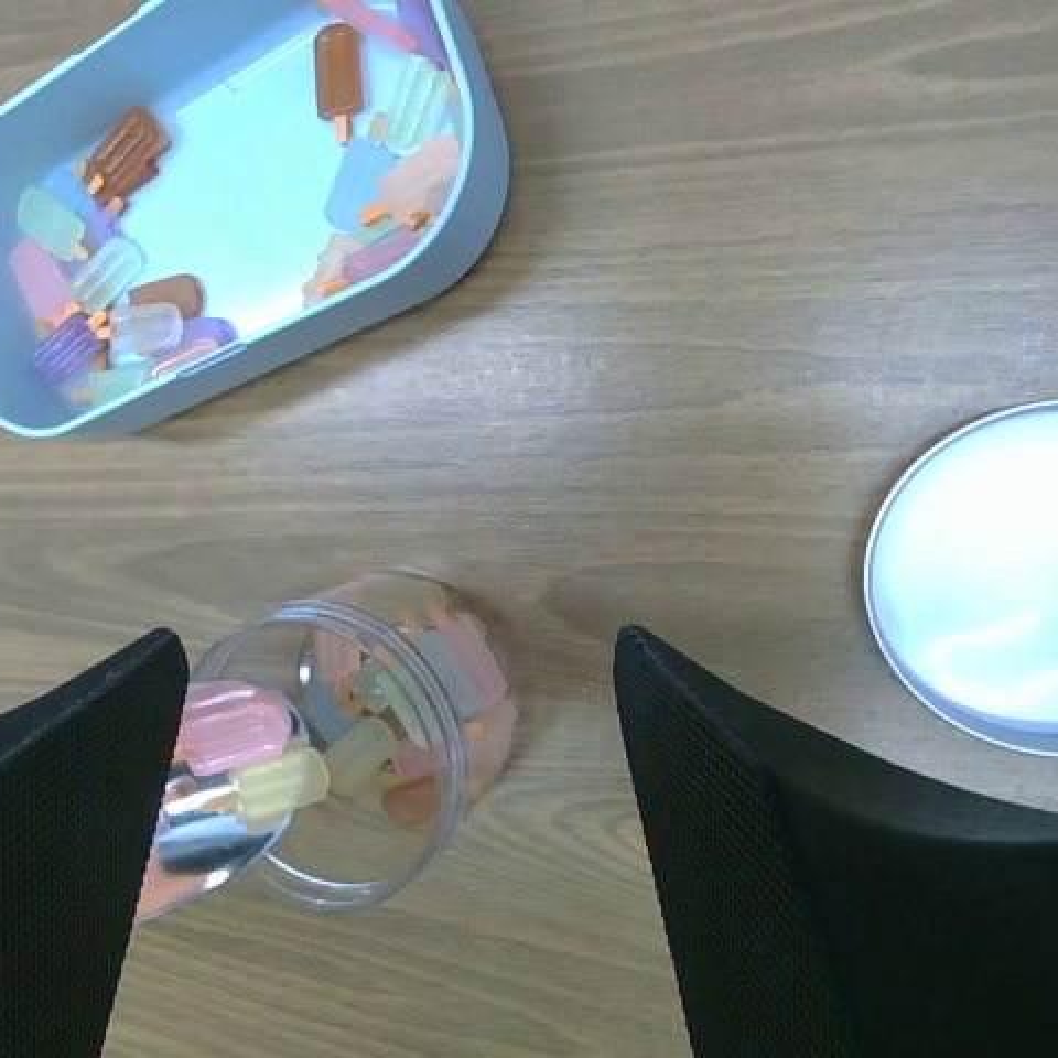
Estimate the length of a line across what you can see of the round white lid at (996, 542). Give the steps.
Real size ≈ 8.1 cm
Edge pixels: (996, 415), (996, 741)
Size in pixels = 741 − 415 = 326 px
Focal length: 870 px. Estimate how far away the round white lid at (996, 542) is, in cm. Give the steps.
Depth = focal length × real size / size in pixels = 870 × 8.1 / 326 = 21.6 cm
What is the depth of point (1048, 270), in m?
0.206
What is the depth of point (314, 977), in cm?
30.9
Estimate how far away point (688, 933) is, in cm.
10.9
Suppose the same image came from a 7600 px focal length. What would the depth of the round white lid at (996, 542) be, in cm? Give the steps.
Depth = focal length × real size / size in pixels = 7600 × 8.1 / 326 = 188.8 cm
